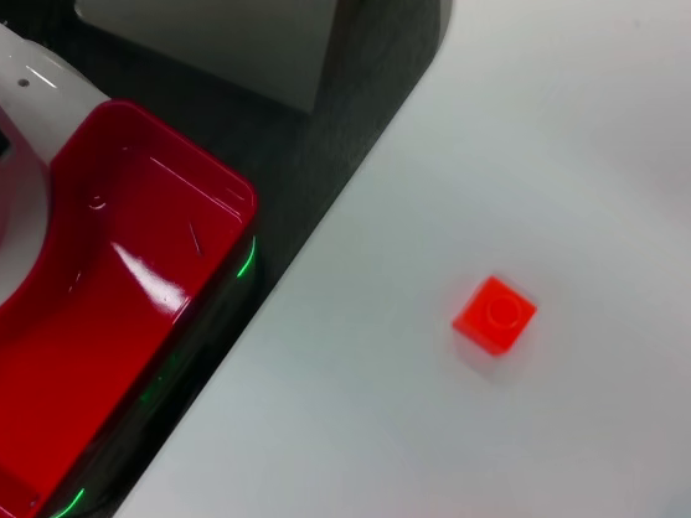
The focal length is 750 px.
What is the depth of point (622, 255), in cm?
21.2
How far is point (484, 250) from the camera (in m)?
0.21
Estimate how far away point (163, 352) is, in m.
0.65
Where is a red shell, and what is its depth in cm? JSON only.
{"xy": [83, 367], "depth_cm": 71.8}
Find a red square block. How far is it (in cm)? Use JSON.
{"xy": [494, 315], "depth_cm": 20.1}
